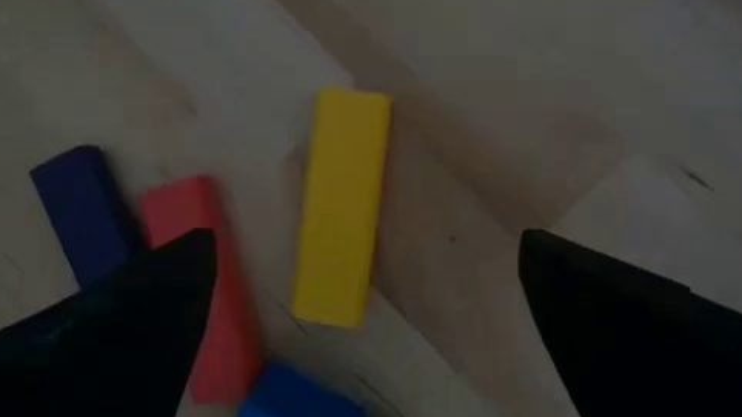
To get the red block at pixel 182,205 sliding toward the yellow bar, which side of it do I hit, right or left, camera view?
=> left
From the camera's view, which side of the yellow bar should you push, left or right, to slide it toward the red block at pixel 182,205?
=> right
